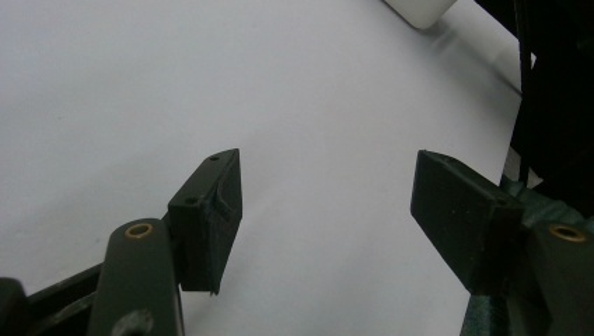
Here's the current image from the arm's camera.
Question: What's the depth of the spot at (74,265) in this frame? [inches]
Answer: roughly 5.0 inches

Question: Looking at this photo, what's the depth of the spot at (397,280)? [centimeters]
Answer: roughly 18.9 centimeters

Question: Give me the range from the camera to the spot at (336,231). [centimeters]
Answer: roughly 18.8 centimeters

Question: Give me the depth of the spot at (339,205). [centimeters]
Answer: roughly 19.8 centimeters

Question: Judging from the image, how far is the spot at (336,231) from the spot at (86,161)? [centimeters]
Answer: roughly 14.0 centimeters

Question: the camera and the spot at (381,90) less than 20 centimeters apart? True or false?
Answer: false

